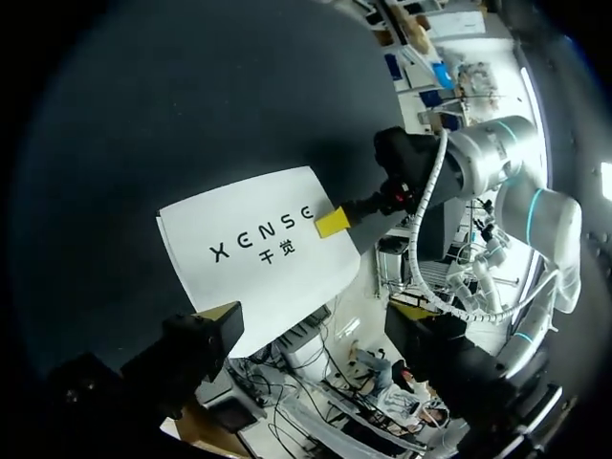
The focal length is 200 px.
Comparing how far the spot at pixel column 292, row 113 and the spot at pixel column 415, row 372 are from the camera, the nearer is the spot at pixel column 415, row 372.
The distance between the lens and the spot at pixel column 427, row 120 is 259.8 centimeters.
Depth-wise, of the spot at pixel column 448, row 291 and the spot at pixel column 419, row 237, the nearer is the spot at pixel column 419, row 237.
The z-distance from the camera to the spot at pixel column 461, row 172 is 19.0 centimeters.
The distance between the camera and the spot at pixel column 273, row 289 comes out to 18.5 centimeters.
